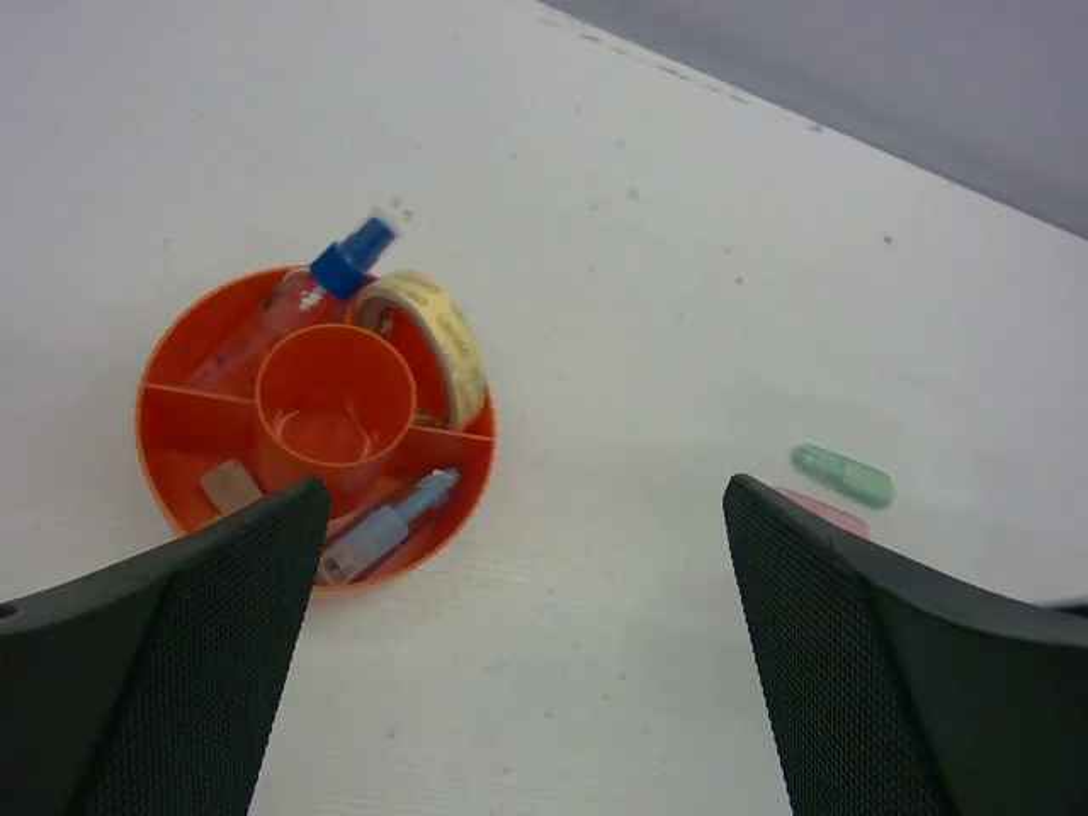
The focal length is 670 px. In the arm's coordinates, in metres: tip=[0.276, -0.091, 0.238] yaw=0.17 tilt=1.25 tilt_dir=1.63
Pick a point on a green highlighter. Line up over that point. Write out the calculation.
Green highlighter: at (847, 476)
Spot straight below the gripper: (387, 615)
Gap right in the image: about 0.322 m
Gap up in the image: about 0.108 m
Image right, in the arm's axes = (cos(yaw), sin(yaw)) = (cos(0.17), sin(0.17)) = (0.986, 0.169)
Image up, in the arm's axes = (-sin(yaw), cos(yaw)) = (-0.169, 0.986)
Move = gap right * image right + gap up * image up = 0.322 * (0.986, 0.169) + 0.108 * (-0.169, 0.986) = (0.299, 0.161) m
Target = tip + move = (0.276, -0.091) + (0.299, 0.161) = (0.575, 0.070) m
Length of the move = sqrt(0.299^2 + 0.161^2) = 0.340 m
Lined up to begin with (within 0.02 m)? 0.340 >= 0.02, so no
